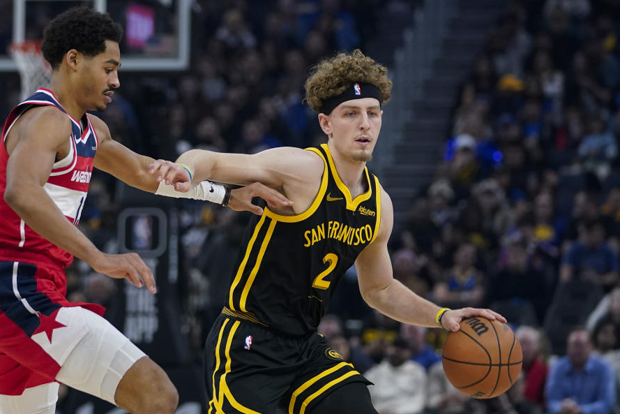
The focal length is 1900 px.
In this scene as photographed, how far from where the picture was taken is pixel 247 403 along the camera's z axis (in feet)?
28.4

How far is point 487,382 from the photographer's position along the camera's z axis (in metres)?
9.55

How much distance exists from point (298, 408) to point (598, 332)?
9613 millimetres

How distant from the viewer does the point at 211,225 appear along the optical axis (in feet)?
85.3

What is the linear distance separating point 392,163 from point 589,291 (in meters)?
9.46

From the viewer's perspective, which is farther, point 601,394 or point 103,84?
point 601,394

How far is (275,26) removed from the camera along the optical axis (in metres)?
33.4

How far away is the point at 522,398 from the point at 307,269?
8.17m

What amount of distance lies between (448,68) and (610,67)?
17.8 ft

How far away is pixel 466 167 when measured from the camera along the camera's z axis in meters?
25.6

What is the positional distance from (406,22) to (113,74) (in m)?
25.5

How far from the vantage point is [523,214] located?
22849 mm

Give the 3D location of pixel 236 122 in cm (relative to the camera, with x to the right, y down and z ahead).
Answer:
(-118, -134, 3024)

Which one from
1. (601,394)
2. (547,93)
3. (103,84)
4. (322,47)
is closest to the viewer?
(103,84)

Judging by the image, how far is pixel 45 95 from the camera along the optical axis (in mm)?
8163

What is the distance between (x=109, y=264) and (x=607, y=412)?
9778 millimetres

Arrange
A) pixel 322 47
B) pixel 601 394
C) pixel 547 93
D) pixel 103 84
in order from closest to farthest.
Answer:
pixel 103 84 < pixel 601 394 < pixel 547 93 < pixel 322 47

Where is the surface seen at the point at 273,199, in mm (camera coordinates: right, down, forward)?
(-167, -35, 8750)

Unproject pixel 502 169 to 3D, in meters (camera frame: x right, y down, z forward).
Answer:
(2.51, -0.49, 24.79)

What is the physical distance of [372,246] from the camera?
384 inches

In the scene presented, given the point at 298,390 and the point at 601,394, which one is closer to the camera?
the point at 298,390

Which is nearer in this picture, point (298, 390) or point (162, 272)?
point (298, 390)

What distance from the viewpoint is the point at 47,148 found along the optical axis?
774cm
